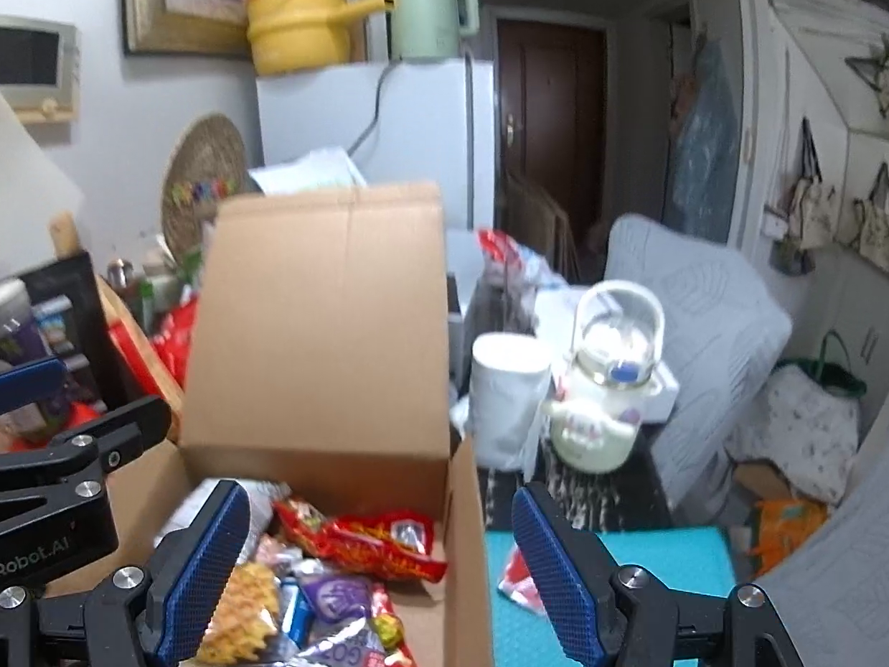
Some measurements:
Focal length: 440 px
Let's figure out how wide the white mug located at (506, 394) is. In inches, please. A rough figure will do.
3 inches

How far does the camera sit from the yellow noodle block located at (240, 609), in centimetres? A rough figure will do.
25 centimetres

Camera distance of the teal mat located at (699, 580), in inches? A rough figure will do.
11 inches

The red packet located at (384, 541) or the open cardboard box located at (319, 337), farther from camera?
the open cardboard box

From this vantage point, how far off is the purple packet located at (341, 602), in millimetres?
265 millimetres

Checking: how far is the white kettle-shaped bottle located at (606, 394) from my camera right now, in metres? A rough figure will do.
0.37 metres

